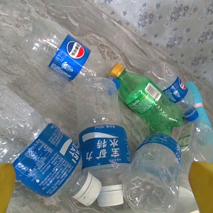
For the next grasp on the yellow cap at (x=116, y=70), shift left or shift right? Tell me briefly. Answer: Hmm, right.
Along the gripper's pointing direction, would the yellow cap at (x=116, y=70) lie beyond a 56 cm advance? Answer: nope
